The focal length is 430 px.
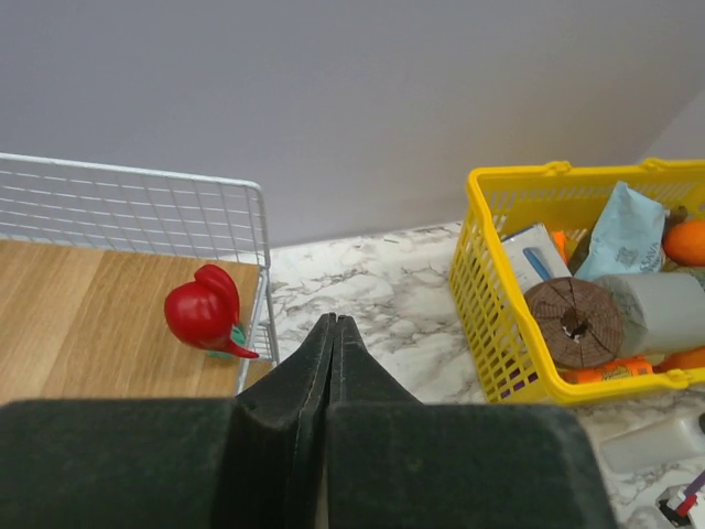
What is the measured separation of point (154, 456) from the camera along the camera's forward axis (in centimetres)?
3.1

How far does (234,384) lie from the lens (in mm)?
226

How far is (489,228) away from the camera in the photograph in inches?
21.18

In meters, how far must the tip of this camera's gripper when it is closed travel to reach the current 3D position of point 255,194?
0.105

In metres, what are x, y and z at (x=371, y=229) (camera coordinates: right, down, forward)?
(0.031, -0.075, 0.810)

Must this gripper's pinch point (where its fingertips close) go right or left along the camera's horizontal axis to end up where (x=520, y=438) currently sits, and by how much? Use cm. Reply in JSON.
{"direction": "right", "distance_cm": 1.9}

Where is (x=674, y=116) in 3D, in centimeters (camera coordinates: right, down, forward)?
(57.0, -27.4, 76.1)

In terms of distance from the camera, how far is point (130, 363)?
0.742 ft

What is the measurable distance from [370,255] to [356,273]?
0.050 metres

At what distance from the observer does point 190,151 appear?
1.831ft

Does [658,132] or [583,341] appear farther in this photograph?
[658,132]

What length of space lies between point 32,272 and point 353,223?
22.36 inches

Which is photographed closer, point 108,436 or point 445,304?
point 108,436

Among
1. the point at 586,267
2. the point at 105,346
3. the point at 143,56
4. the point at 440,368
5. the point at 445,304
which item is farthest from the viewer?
the point at 445,304

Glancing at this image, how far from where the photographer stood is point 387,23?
0.483m

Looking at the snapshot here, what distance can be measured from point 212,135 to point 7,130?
0.215m

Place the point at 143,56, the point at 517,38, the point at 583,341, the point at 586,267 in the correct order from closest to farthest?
the point at 143,56
the point at 583,341
the point at 517,38
the point at 586,267

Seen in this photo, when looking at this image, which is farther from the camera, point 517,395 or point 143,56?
point 517,395

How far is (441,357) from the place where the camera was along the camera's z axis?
2.287 feet

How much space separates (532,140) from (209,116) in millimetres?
512

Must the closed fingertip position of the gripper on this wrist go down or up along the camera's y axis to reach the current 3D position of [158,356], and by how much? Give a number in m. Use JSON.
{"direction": "down", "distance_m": 0.028}

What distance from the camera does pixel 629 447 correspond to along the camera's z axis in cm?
58.6

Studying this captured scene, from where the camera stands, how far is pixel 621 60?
0.617 meters

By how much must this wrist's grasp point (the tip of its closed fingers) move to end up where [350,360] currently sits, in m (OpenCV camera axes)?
(0.005, 0.002, -0.049)

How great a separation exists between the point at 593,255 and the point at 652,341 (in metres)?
0.152

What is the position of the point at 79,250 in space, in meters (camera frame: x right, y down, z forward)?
(-0.168, -0.012, 0.260)

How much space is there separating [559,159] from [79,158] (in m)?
0.756
